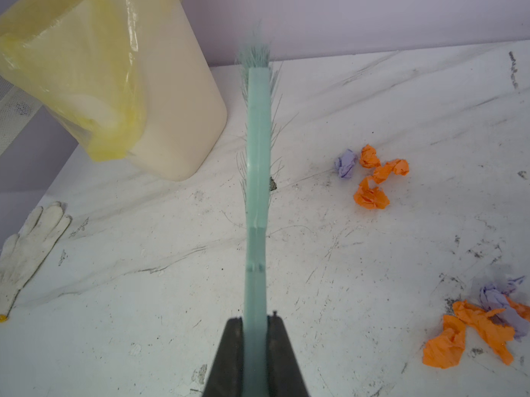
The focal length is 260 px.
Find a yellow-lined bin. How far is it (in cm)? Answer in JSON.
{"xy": [93, 43], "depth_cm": 25.9}
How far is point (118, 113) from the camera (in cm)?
31.3
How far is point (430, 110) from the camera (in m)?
0.370
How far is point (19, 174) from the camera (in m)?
0.577
